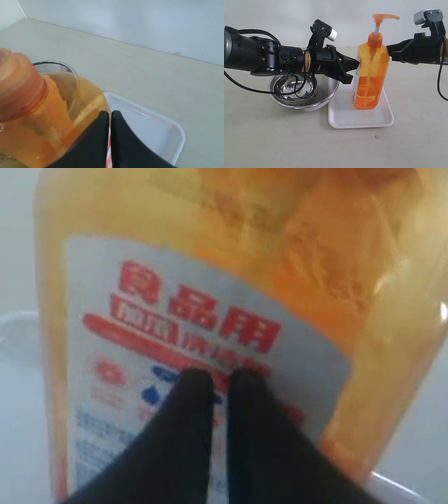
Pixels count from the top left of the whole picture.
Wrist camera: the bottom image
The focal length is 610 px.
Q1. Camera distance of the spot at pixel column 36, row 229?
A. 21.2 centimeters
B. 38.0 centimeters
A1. B. 38.0 centimeters

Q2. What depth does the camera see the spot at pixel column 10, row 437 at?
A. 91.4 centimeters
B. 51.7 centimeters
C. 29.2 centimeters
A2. C. 29.2 centimeters

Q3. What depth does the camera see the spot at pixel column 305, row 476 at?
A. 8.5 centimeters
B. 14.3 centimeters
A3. A. 8.5 centimeters

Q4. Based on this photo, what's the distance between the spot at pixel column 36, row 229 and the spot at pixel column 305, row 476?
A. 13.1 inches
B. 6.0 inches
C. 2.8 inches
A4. A. 13.1 inches

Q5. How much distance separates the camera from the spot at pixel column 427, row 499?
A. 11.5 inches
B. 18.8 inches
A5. A. 11.5 inches

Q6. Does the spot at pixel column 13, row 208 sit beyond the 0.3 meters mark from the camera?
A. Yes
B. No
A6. A. Yes

